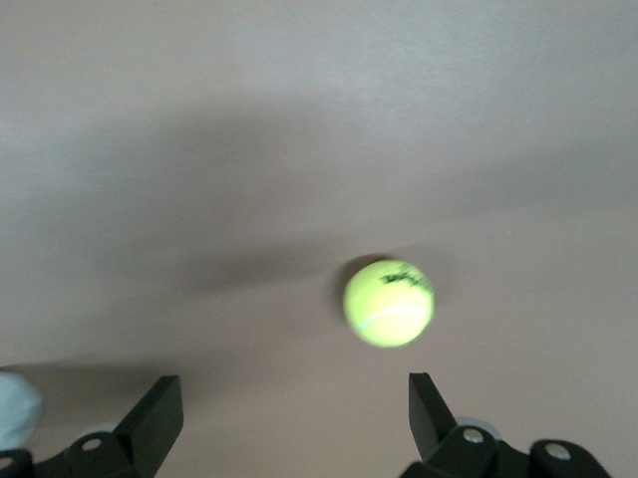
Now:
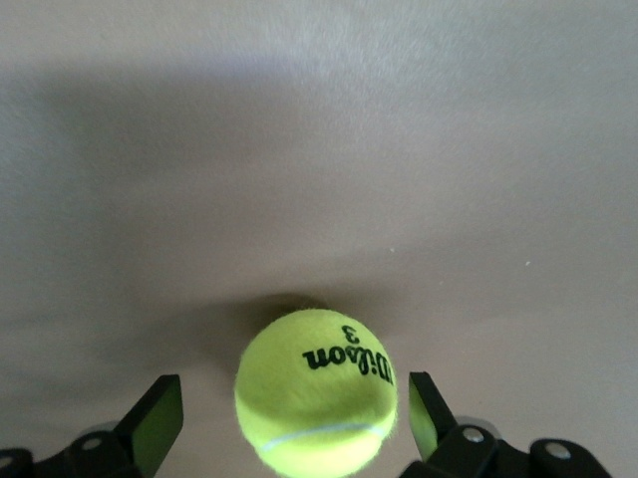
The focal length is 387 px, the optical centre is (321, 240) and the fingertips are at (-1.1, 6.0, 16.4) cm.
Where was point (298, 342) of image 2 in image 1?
[378, 272]
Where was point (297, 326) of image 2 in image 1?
[379, 265]
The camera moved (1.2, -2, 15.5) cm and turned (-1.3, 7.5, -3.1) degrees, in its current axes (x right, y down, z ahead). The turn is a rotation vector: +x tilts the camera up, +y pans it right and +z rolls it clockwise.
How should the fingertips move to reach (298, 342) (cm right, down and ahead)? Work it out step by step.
In image 1: (378, 272)
Lens distortion: small
Without the rotation = (378, 272) rotated by (1.3, -7.5, 3.1) degrees = (325, 265)
Disparity in y = 265 − 342 = -77 px
Pixels from centre = 265 − 240 = 25 px
Depth = (focal length × move down − pixels from centre × move ahead) ÷ disparity = (387 × (-2) − 25 × 15.5) ÷ (-77) = (-774 − 387.5) ÷ (-77) = -1161.5 ÷ (-77) = 15.1 cm
Right of the camera = (x − centre x) × depth ÷ focal length = (298 − 321) × 15.1 ÷ 387 = -0.9 cm
Down from the camera = (y − centre y) × depth ÷ focal length = (342 − 240) × 15.1 ÷ 387 = 4.0 cm
Offset = (right, down, depth) − fingertips = (-0.9, 4.0, 15.1) − (-1.1, 6.0, 16.4) = (0.2, -2.0, -1.3) cm
Between the fingers? no
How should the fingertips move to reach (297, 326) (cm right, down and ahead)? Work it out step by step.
In image 1: (379, 265)
Lens distortion: small
Without the rotation = (379, 265) rotated by (1.3, -7.5, 3.1) degrees = (327, 258)
Disparity in y = 258 − 326 = -68 px
Pixels from centre = 258 − 240 = 18 px
Depth = (focal length × move down − pixels from centre × move ahead) ÷ disparity = (387 × (-2) − 18 × 15.5) ÷ (-68) = (-774 − 279) ÷ (-68) = -1053 ÷ (-68) = 15.5 cm
Right of the camera = (x − centre x) × depth ÷ focal length = (297 − 321) × 15.5 ÷ 387 = -1.0 cm
Down from the camera = (y − centre y) × depth ÷ focal length = (326 − 240) × 15.5 ÷ 387 = 3.4 cm
Offset = (right, down, depth) − fingertips = (-1.0, 3.4, 15.5) − (-1.1, 6.0, 16.4) = (0.1, -2.6, -0.9) cm
Between the fingers? no
